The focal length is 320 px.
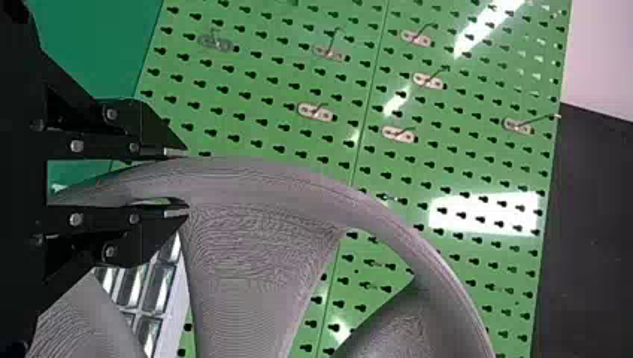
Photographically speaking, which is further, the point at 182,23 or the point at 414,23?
the point at 414,23

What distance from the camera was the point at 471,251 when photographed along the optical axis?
74.4 centimetres

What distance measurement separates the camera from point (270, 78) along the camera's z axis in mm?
720

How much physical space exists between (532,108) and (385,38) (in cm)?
41.4

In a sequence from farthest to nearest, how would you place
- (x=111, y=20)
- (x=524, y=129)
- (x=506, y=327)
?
(x=524, y=129) > (x=506, y=327) > (x=111, y=20)

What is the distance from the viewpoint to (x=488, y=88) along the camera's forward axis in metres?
0.798

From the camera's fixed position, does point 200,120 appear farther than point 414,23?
No

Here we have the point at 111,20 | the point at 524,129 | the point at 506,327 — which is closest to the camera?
the point at 111,20

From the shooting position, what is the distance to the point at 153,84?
2.231 ft

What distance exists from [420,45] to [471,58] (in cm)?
13.7

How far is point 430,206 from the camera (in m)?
0.740

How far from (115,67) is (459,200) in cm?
79.6

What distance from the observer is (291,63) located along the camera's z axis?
28.71 inches

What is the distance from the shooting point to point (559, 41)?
842mm

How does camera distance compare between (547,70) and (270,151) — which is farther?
(547,70)

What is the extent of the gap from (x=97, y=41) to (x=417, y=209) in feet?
2.497

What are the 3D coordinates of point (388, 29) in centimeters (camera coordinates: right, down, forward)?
(17.7, -36.9, 77.6)

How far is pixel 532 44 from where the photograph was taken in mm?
830

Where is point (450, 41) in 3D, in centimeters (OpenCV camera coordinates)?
(33.5, -34.9, 79.7)

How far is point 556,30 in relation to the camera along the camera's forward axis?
84.5 cm

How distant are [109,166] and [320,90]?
464 millimetres

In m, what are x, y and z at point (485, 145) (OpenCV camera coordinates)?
(0.413, -0.087, 0.778)

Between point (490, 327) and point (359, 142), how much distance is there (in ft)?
1.701
